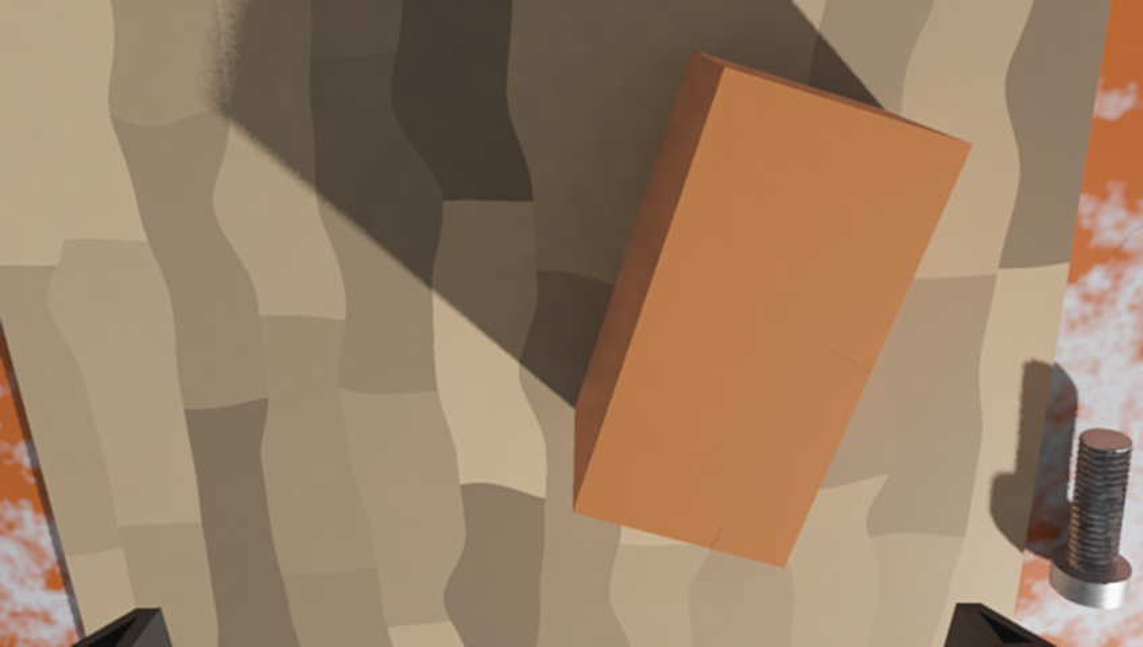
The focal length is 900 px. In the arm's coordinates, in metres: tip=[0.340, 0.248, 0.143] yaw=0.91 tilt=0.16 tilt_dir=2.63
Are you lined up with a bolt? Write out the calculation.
Bolt: at (1096, 525)
Spot straight below the gripper: (568, 413)
Error right in the picture ~ 0.109 m
Error up in the picture ~ -0.020 m
Picture right, in the arm's axes = (cos(yaw), sin(yaw)) = (cos(0.91), sin(0.91)) = (0.614, 0.790)
Picture up, in the arm's axes = (-sin(yaw), cos(yaw)) = (-0.790, 0.614)
Move = error right * picture right + error up * picture up = 0.109 * (0.614, 0.790) + (-0.020) * (-0.790, 0.614) = (0.083, 0.074) m
New position = tip + move = (0.340, 0.248) + (0.083, 0.074) = (0.423, 0.322) m
Length of the move = sqrt(0.083**2 + 0.074**2) = 0.111 m
Lined up (within 0.02 m)? 0.111 >= 0.02, so no
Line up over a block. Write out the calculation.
Block: at (752, 306)
Spot straight below the gripper: (568, 413)
Error right in the picture ~ 0.029 m
Error up in the picture ~ 0.038 m
Picture right, in the arm's axes = (cos(yaw), sin(yaw)) = (cos(0.91), sin(0.91)) = (0.614, 0.790)
Picture up, in the arm's axes = (-sin(yaw), cos(yaw)) = (-0.790, 0.614)
Move = error right * picture right + error up * picture up = 0.029 * (0.614, 0.790) + 0.038 * (-0.790, 0.614) = (-0.012, 0.046) m
New position = tip + move = (0.340, 0.248) + (-0.012, 0.046) = (0.328, 0.294) m
Length of the move = sqrt((-0.012)**2 + 0.046**2) = 0.048 m
Lined up before the move (within 0.02 m)? 0.048 >= 0.02, so no
